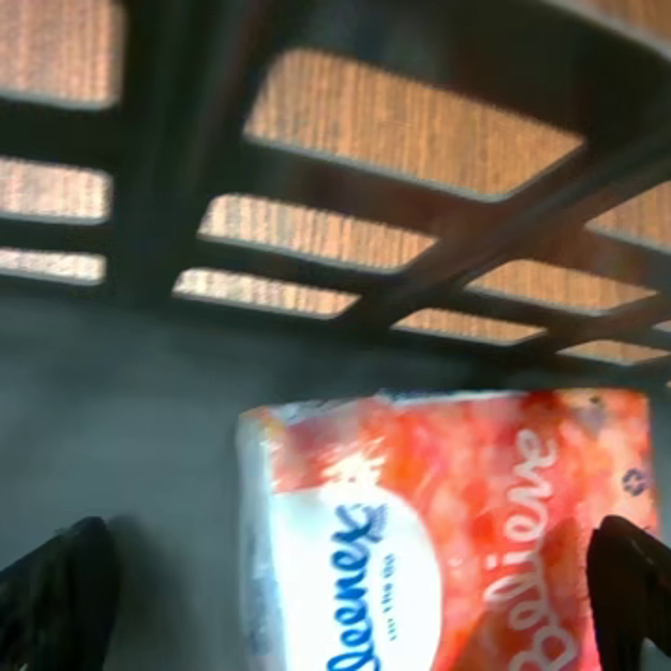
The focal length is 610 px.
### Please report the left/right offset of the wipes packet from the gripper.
From here, 0.011 m to the right.

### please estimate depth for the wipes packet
0.092 m from the camera.

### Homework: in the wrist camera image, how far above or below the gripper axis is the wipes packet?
Approximately 0.009 m up.

